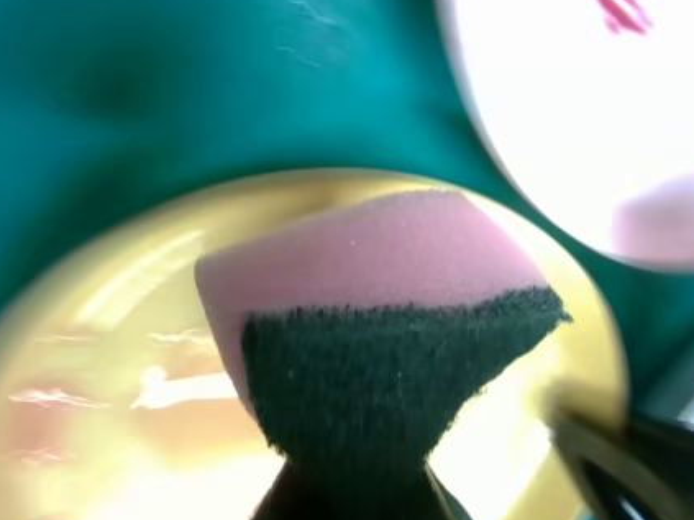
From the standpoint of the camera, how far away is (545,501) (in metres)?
0.186

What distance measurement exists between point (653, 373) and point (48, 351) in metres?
0.196

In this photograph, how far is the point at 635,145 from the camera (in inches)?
5.85

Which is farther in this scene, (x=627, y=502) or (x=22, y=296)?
(x=627, y=502)

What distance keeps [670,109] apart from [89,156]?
0.152 metres

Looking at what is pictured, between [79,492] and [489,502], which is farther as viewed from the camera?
[489,502]

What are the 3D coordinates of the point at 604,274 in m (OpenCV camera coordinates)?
(0.082, 0.005, 0.168)

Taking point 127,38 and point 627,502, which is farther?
point 627,502

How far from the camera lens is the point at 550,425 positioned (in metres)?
0.174

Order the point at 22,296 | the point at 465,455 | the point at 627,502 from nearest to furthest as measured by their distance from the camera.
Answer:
the point at 22,296, the point at 627,502, the point at 465,455

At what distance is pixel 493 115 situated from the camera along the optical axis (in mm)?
132

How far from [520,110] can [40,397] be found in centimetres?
14.5

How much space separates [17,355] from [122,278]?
1.35 inches

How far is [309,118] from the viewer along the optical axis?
12.9cm

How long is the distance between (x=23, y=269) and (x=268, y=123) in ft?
0.223

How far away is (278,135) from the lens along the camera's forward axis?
128 mm

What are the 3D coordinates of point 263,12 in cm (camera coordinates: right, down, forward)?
(-1.8, -5.5, 11.7)

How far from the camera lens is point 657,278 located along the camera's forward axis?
174mm

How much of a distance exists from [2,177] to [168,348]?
56 mm

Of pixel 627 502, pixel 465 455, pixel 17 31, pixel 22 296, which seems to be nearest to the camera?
pixel 17 31

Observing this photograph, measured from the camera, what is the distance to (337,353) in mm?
66

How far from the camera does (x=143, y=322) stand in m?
0.136

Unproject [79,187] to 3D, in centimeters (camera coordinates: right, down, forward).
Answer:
(-6.1, -1.7, 12.2)
